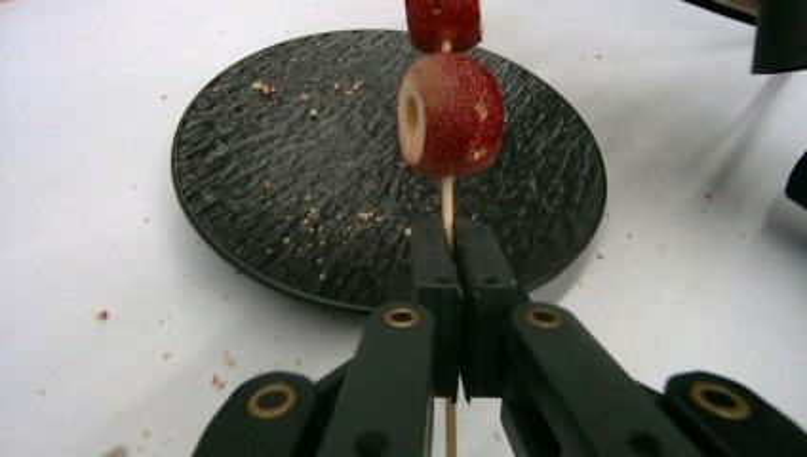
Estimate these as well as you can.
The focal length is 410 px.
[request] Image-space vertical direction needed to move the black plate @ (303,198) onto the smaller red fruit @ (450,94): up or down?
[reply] Up.
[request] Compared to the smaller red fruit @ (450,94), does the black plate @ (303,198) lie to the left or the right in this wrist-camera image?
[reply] Left.
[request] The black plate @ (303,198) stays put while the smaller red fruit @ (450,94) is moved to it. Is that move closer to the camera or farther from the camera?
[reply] Farther.
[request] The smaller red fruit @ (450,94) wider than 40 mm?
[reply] No.
